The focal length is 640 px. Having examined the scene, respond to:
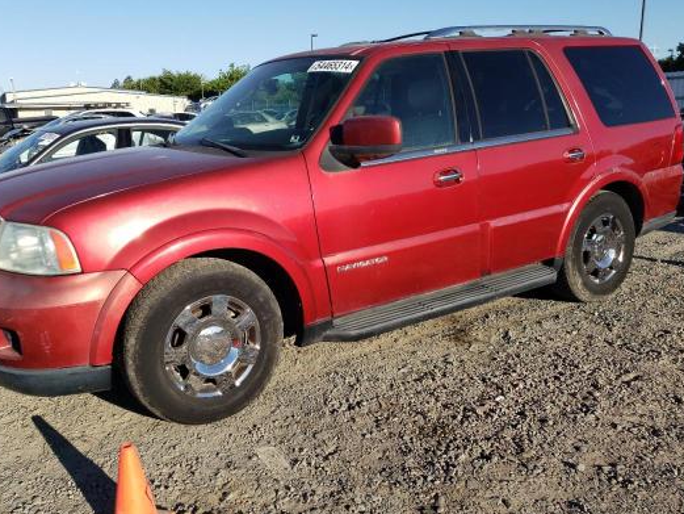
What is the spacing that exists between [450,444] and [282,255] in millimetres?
1252

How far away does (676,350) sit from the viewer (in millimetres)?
4133

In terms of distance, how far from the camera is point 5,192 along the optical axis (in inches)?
129

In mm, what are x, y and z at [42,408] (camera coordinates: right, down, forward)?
(-1701, 858, 3586)

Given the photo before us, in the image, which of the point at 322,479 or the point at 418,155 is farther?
the point at 418,155

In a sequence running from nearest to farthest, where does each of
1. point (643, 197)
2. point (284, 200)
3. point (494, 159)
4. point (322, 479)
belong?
1. point (322, 479)
2. point (284, 200)
3. point (494, 159)
4. point (643, 197)

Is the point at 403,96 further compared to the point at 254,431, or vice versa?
the point at 403,96

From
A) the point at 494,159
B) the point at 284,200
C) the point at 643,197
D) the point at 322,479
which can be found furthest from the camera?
the point at 643,197

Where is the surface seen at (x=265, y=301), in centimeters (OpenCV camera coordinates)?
(-40, 23, 334)

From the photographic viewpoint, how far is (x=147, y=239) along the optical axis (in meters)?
2.98

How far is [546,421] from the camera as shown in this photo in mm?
3300

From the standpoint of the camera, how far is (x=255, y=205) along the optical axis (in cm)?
326

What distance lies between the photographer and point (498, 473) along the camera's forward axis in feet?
9.36

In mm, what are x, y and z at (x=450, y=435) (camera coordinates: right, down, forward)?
(533, 875, 3175)

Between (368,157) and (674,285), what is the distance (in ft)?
11.0

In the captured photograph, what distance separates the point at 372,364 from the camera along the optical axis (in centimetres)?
404

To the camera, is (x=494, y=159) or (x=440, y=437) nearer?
(x=440, y=437)

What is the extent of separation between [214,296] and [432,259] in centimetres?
142

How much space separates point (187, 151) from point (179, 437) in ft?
5.30

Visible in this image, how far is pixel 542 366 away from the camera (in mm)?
3967

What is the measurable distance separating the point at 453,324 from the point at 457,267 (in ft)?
2.51

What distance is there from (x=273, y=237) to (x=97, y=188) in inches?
35.5

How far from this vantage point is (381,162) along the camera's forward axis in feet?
12.0
